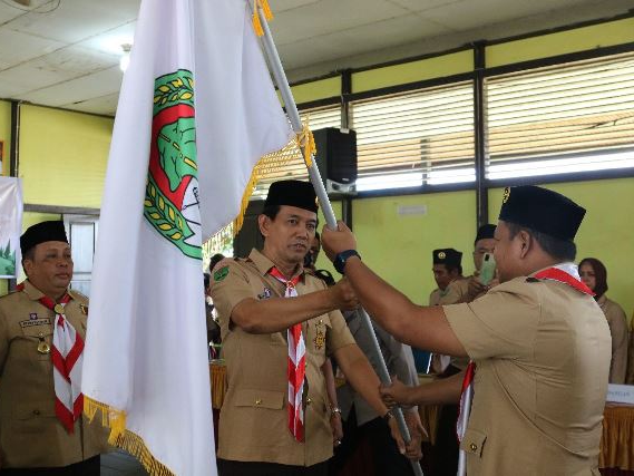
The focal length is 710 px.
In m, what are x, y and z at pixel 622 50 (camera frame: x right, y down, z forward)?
(2.59, -1.59, 5.94)

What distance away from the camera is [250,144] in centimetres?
199

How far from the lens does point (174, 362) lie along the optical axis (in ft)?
5.11

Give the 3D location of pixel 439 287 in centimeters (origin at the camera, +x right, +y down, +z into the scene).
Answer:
(114, 45, 651)

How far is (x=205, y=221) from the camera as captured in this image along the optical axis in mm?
1921

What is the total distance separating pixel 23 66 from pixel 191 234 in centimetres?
706

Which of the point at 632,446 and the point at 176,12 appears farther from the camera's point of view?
the point at 632,446

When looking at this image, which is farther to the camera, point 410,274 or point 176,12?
point 410,274

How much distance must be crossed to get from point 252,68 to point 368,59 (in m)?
5.88

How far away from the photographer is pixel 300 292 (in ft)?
8.64

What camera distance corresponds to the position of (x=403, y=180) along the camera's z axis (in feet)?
24.7

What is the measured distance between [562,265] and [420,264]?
17.7 ft

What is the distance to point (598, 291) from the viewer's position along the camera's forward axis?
18.0 feet

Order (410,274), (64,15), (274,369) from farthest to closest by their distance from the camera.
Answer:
1. (410,274)
2. (64,15)
3. (274,369)

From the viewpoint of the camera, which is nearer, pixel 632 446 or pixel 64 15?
pixel 632 446

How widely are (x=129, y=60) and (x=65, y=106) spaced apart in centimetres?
871

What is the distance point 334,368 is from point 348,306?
2.11 m

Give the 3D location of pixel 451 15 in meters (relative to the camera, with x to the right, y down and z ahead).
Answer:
(1.22, -2.01, 6.33)

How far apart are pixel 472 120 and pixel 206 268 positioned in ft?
14.3

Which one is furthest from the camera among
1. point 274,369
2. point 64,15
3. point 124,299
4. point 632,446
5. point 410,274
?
point 410,274

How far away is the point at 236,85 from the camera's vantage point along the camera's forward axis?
189 centimetres

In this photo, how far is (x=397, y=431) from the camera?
2853 millimetres

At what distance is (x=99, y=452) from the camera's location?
9.63ft
